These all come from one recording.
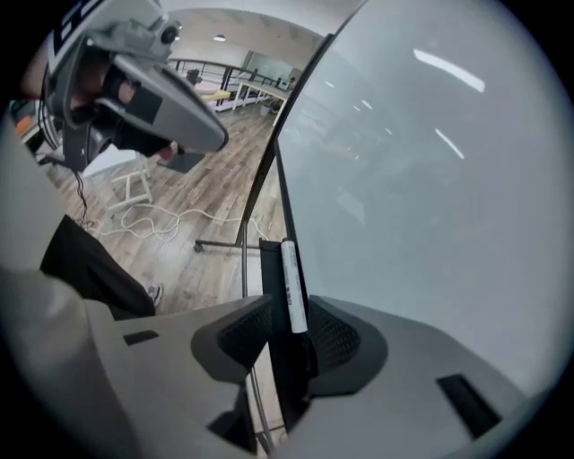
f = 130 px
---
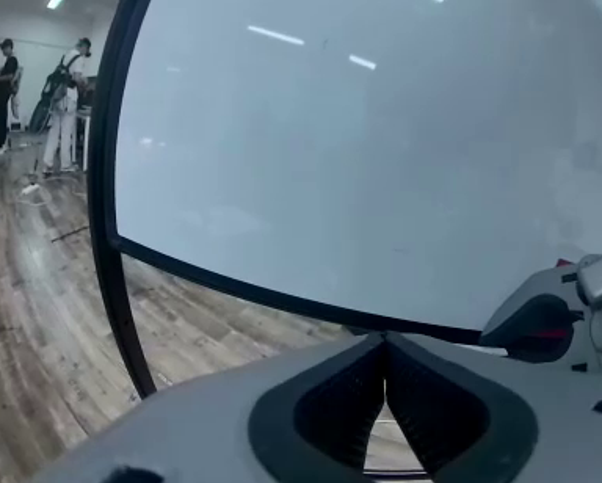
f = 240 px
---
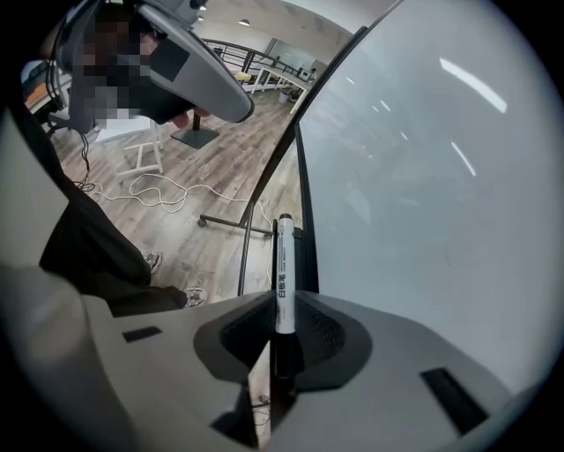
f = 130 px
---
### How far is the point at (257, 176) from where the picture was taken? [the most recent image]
133 cm

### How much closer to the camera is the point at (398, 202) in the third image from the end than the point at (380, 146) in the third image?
2 cm

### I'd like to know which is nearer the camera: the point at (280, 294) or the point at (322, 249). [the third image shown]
the point at (280, 294)

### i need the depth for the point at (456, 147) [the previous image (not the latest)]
14 cm

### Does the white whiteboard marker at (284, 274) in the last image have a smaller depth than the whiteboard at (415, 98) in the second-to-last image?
yes

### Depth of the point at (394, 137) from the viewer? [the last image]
8 cm

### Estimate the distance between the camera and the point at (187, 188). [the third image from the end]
105 cm

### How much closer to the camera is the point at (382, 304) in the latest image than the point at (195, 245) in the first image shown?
75 cm

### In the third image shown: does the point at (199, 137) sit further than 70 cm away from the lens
yes

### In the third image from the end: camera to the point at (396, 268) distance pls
7 cm

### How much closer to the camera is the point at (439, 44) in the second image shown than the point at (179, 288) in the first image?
56 cm

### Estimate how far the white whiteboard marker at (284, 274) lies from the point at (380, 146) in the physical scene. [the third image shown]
14 cm

